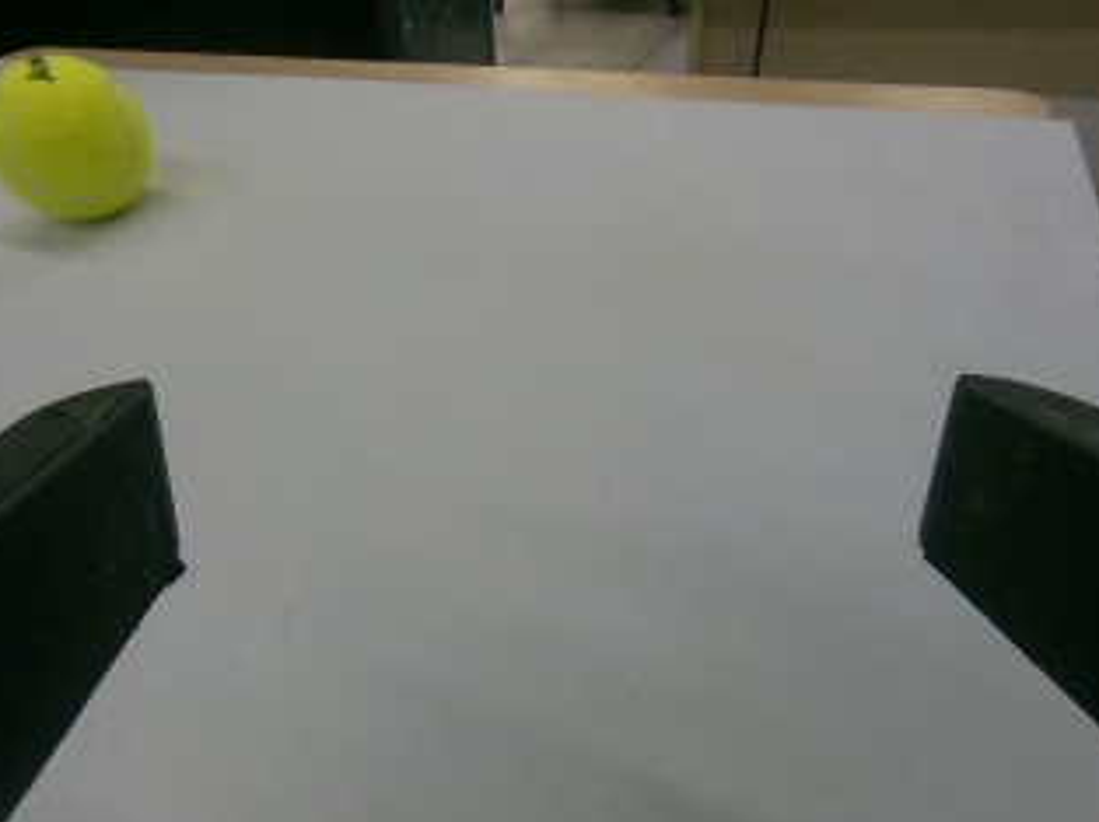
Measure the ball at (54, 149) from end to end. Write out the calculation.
Actual size ≈ 6.4 cm
Opposite edges: (11, 193), (120, 84)
Apparent size = √((120 − 11)² + (193 − 84)²) = 154 px
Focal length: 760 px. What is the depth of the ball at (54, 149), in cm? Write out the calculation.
Depth = focal length × actual size ÷ apparent size = 760 × 6.4 ÷ 154 = 31.6 cm
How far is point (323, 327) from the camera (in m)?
0.259
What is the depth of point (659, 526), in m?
0.179
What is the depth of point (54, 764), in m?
0.148
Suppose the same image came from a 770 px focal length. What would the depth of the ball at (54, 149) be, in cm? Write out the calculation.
Depth = focal length × actual size ÷ apparent size = 770 × 6.4 ÷ 154 = 32.0 cm
